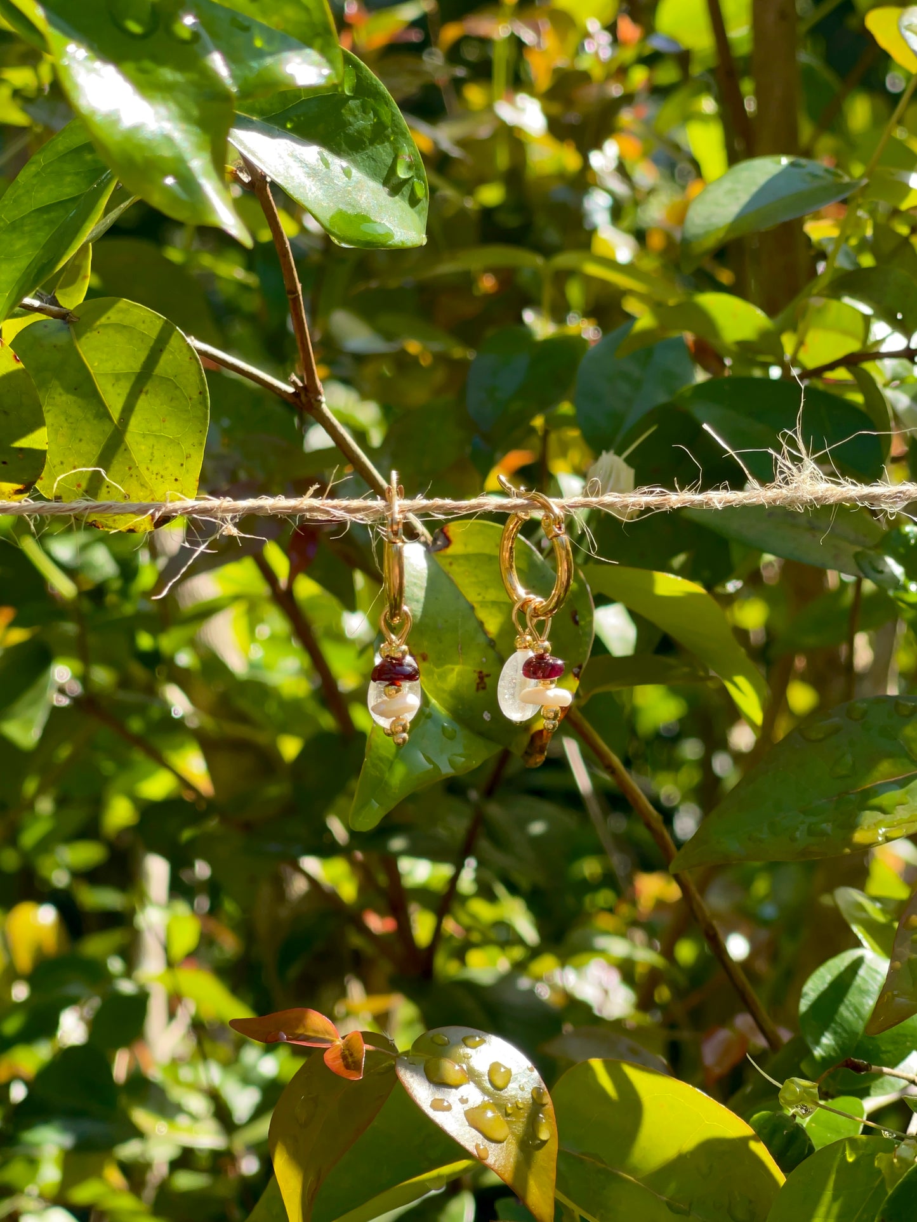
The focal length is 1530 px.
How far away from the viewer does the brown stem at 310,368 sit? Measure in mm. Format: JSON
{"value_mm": 202}
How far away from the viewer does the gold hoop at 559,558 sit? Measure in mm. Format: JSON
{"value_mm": 193}
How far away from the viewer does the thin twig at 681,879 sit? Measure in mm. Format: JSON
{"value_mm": 233}
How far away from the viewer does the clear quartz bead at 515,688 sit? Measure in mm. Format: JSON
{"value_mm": 191}
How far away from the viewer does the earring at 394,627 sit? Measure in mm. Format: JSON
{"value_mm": 195}
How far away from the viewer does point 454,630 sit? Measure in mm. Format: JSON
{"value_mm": 207}
